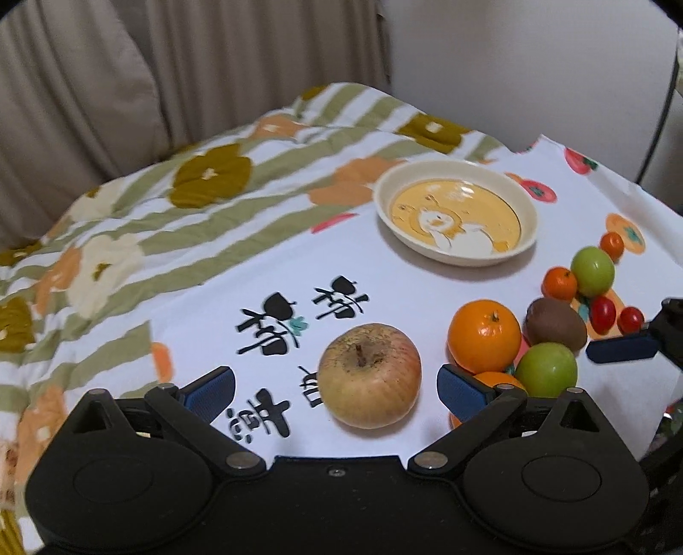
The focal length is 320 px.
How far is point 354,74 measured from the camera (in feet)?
4.069

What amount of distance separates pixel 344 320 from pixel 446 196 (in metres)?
0.224

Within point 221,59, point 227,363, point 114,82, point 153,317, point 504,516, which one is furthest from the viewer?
point 221,59

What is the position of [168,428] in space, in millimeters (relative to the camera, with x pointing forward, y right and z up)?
(73, -46, -36)

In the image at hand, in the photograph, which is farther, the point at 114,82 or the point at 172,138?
the point at 172,138

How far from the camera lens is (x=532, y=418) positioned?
0.084 meters

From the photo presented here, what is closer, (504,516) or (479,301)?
(504,516)

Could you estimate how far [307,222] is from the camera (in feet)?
2.161

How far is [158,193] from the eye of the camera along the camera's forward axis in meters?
0.837

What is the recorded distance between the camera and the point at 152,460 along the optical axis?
5.4 cm

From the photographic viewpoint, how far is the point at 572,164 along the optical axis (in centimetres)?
42.3

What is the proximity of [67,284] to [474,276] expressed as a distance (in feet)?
3.087

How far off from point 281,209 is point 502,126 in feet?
2.887

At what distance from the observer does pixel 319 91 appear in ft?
3.356

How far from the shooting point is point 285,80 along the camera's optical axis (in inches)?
43.95

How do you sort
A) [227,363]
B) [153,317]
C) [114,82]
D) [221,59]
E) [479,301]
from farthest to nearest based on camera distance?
[221,59], [114,82], [153,317], [227,363], [479,301]

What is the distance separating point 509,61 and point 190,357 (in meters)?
1.197

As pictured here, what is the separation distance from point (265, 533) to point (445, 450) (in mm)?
44

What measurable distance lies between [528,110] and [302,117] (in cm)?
83.1

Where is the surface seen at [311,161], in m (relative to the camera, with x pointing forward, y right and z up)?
(0.789, -0.066, 0.356)

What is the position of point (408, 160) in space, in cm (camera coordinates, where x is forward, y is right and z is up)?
(76.8, 18.9, 35.6)

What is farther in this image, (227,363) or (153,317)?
(153,317)

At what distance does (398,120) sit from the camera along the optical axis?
947 millimetres
